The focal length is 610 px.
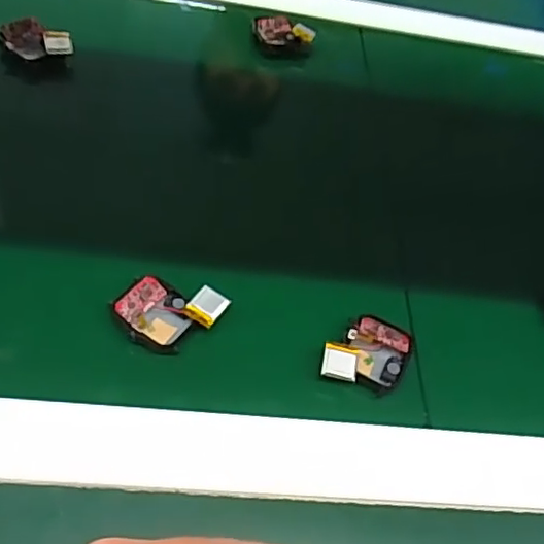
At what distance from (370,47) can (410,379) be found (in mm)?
356

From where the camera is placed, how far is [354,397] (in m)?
0.346

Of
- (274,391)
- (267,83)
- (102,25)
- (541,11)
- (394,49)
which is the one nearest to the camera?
(274,391)

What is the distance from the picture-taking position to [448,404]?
1.150 feet

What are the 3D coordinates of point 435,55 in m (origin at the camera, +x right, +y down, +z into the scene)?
(0.154, -0.204, 0.579)

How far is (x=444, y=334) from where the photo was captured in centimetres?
38.9

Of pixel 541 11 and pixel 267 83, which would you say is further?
pixel 267 83

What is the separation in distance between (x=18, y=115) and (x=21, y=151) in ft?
0.156

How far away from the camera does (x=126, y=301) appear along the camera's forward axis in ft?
1.127

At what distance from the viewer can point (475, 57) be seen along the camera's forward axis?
57.0cm

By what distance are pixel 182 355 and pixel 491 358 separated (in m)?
0.190

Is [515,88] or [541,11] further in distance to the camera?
[541,11]

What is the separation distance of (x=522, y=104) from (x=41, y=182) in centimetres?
62.1

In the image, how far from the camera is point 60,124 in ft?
2.767

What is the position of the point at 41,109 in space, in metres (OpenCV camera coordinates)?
(-0.308, -0.217, 0.817)

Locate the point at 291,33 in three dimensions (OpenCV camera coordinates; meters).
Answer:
(0.016, -0.206, 0.530)

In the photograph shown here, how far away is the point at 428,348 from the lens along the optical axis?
0.376 m

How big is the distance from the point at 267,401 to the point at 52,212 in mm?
644

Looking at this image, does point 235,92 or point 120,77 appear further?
point 235,92

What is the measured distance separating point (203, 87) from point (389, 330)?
906 mm

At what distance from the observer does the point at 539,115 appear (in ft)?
1.914

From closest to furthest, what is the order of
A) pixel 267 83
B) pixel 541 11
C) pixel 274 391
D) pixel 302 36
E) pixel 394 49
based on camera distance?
pixel 274 391
pixel 302 36
pixel 394 49
pixel 541 11
pixel 267 83

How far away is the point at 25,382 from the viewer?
0.312 metres
